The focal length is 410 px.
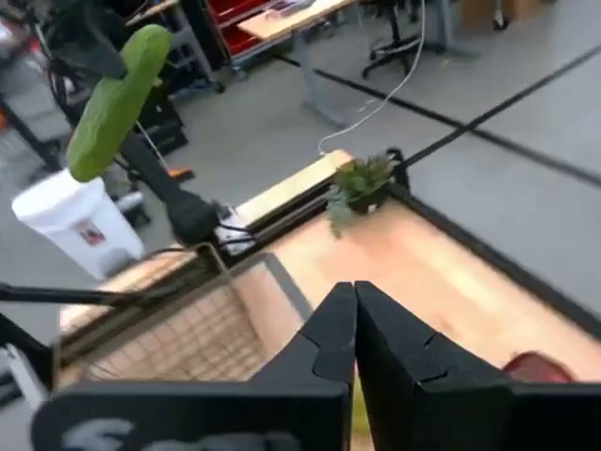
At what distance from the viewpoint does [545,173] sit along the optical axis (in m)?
1.87

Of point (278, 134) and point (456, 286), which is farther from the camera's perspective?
point (278, 134)

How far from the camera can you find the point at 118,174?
2833 millimetres

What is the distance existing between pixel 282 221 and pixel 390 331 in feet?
2.53

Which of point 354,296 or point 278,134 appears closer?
point 354,296

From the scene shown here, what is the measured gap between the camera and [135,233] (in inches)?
104.38

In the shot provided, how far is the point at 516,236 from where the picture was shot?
1.67 meters

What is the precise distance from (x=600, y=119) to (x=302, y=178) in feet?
6.23

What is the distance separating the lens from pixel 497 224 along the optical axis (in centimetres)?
174.6

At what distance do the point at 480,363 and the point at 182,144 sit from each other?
3.71 meters

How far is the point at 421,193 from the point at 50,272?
2.36 meters

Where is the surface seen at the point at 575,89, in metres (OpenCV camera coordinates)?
(1.574, -0.778, 2.252)

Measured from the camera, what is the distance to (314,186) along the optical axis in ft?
2.90

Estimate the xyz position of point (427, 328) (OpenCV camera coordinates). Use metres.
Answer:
(0.023, 0.019, 0.073)

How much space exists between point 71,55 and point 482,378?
43.7cm

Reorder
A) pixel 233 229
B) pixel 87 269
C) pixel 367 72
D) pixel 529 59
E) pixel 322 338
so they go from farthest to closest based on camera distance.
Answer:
pixel 367 72
pixel 529 59
pixel 87 269
pixel 233 229
pixel 322 338

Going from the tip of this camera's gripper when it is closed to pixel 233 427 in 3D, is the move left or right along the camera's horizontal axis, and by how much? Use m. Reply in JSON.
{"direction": "left", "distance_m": 0.020}

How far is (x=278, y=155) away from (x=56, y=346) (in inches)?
87.35

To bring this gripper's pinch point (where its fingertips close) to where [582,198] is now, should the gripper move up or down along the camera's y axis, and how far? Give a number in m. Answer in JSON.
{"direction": "up", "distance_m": 0.135}

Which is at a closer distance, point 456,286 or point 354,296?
point 354,296

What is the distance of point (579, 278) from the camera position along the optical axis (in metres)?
1.44

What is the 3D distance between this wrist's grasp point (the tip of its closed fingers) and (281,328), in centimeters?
56.9

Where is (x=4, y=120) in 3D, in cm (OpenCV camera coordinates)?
(-158.7, -56.1, 219.4)

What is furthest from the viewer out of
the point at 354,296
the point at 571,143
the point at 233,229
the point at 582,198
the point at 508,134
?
the point at 508,134

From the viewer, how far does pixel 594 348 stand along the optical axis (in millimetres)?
464

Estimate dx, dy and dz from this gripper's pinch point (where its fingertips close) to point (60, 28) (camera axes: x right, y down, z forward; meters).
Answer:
(-0.233, -0.199, 0.264)

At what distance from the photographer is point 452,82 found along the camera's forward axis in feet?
9.14
